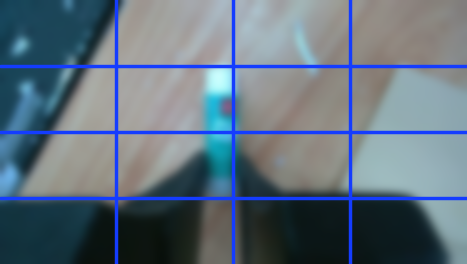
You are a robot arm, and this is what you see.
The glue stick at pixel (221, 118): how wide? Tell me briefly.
Around 18 millimeters, I'd say.
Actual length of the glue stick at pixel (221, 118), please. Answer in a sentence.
It comes to about 75 millimeters.
